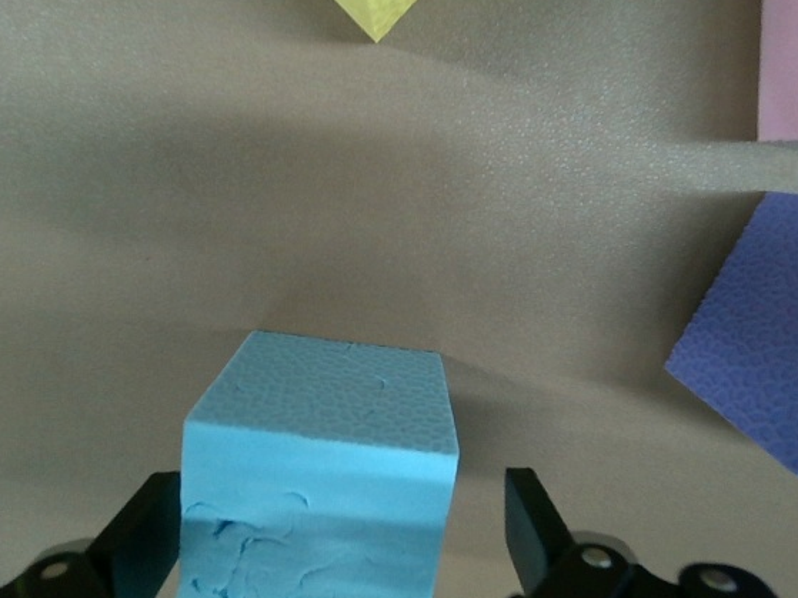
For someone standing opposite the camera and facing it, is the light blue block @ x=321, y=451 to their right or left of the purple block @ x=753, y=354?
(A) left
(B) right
B

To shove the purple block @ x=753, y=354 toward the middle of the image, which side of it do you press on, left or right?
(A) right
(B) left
A

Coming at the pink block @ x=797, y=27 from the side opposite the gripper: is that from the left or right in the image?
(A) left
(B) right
B

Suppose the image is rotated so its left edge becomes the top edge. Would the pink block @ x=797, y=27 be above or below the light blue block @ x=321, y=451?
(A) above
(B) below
B

